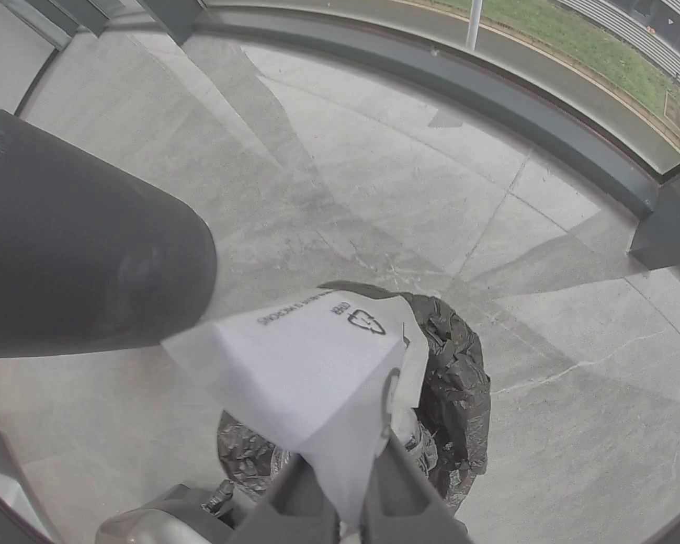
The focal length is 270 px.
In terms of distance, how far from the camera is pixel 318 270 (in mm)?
417

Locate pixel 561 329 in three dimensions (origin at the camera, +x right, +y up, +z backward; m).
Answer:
(0.327, -0.086, -0.328)

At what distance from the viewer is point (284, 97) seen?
19.03 inches

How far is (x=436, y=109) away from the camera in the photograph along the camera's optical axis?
413mm

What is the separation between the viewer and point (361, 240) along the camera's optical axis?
0.407m

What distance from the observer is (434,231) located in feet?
1.239

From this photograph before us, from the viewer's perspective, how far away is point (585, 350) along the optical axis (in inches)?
12.39

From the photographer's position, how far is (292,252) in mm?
432

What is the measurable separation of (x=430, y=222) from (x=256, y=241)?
28.7 centimetres

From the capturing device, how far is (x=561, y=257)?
32.7 centimetres

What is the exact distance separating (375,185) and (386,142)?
0.258 feet

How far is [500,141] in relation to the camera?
0.380 meters

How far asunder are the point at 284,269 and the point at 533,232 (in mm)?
385

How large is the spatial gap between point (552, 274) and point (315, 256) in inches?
14.11

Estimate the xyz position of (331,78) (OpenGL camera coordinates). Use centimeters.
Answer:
(-1.7, 37.7, -46.1)

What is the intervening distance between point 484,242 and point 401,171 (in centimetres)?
16.2

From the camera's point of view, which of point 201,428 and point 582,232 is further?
point 201,428

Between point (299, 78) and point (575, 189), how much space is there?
0.545m

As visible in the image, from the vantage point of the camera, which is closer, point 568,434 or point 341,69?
point 568,434

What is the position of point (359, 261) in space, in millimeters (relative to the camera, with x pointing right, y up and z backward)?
(29, 15, -403)
